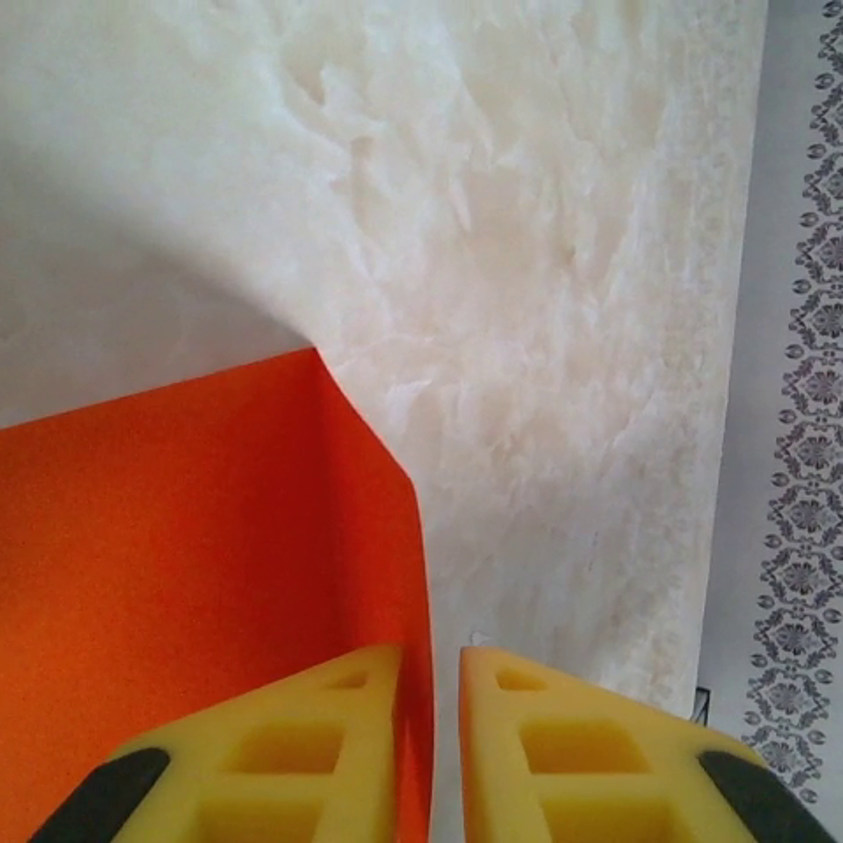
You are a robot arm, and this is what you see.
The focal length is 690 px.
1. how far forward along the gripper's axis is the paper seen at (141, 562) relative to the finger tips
1.3 inches
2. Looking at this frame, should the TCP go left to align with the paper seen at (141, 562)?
yes
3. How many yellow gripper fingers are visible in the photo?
Two yellow gripper fingers are visible.
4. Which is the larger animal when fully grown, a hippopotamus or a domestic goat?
A hippopotamus
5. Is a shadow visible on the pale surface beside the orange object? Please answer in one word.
Yes
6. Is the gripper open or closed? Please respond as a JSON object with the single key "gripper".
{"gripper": "open"}
